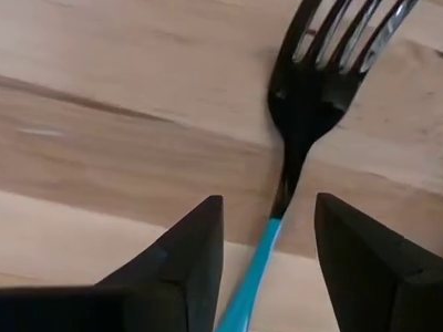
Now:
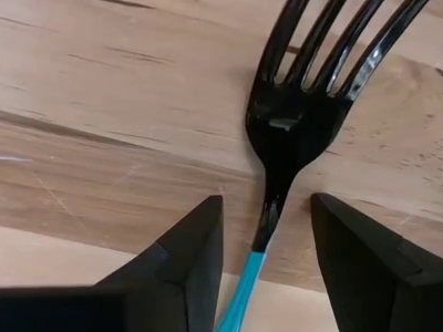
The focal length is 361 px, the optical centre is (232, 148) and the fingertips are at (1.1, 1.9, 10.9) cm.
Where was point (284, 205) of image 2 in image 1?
[299, 178]
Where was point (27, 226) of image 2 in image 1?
[59, 198]
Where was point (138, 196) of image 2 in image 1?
[164, 168]
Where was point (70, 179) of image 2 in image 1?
[102, 152]
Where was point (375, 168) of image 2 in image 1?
[381, 142]
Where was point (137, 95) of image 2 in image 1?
[171, 73]
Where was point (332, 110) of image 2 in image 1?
[343, 87]
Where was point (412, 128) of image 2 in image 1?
[414, 105]
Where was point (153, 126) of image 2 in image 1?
[181, 101]
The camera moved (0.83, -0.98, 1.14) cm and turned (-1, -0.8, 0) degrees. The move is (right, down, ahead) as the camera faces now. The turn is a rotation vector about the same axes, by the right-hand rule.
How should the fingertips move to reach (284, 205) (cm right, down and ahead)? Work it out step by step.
Same point in image 1: (299, 178)
Lens distortion: small
With the camera's turn undone = (299, 178) rotated by (1, 0.8, 0) degrees = (304, 172)
Disparity in y = 172 - 205 = -33 px
Pixels from centre = 172 - 148 = 24 px
Depth = (focal length * move down - pixels from centre * move ahead) / disparity = (361 * (-0.98) - 24 * 1.14) / (-33) = (-353.78 - 27.36) / (-33) = -381.14 / (-33) = 11.5 cm
Right of the camera = (x - centre x) * depth / focal length = (284 - 232) * 11.5 / 361 = 1.7 cm
Down from the camera = (y - centre y) * depth / focal length = (205 - 148) * 11.5 / 361 = 1.8 cm
From the fingertips = (right, down, depth) - fingertips = (1.7, 1.8, 11.5) - (1.1, 1.9, 10.9) = (0.6, -0.1, 0.6) cm
Between the fingers? maybe
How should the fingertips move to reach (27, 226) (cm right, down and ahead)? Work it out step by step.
Same point in image 1: (59, 198)
Lens distortion: small
With the camera's turn undone = (59, 198) rotated by (1, 0.8, 0) degrees = (66, 191)
Disparity in x = 66 - 27 = 39 px
Pixels from centre = 66 - 232 = -166 px
Depth = (focal length * move right - pixels from centre * move ahead) / disparity = (361 * 0.83 - (-166) * 1.14) / 39 = (299.63 - (-189.24)) / 39 = 488.87 / 39 = 12.5 cm
Right of the camera = (x - centre x) * depth / focal length = (27 - 232) * 12.5 / 361 = -7.1 cm
Down from the camera = (y - centre y) * depth / focal length = (226 - 148) * 12.5 / 361 = 2.7 cm
From the fingertips = (right, down, depth) - fingertips = (-7.1, 2.7, 12.5) - (1.1, 1.9, 10.9) = (-8.2, 0.8, 1.6) cm
Between the fingers? no
